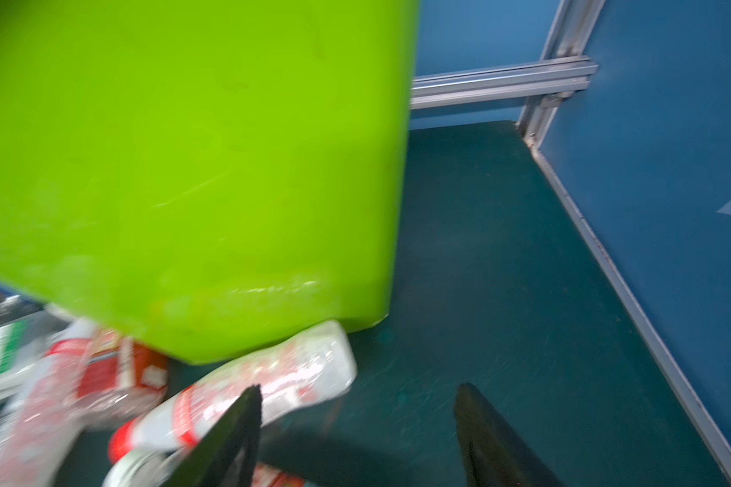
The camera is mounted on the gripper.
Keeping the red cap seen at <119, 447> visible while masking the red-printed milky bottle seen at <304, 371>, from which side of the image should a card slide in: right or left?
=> Right.
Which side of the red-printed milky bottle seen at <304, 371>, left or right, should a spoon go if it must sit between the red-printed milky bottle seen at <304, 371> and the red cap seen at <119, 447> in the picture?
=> Left.
